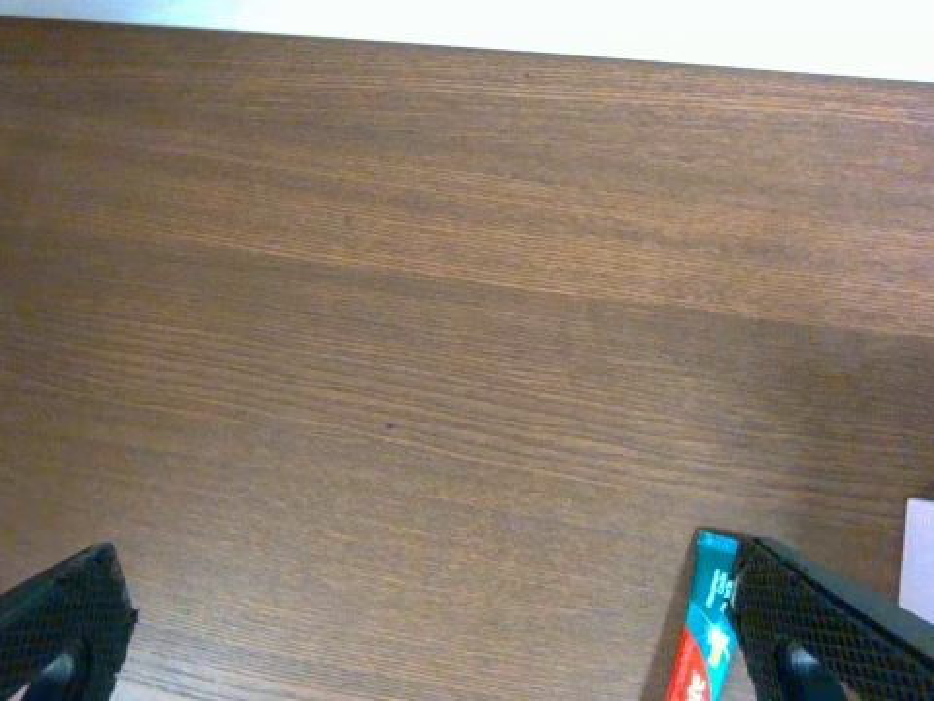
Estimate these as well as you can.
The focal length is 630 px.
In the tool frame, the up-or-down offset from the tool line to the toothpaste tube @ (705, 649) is 208 millimeters down.
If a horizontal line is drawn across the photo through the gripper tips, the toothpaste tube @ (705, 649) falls below it.
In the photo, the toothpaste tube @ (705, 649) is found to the right of the gripper.
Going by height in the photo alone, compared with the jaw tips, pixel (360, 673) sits lower.
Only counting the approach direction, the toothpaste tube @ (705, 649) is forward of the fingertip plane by 153 millimeters.
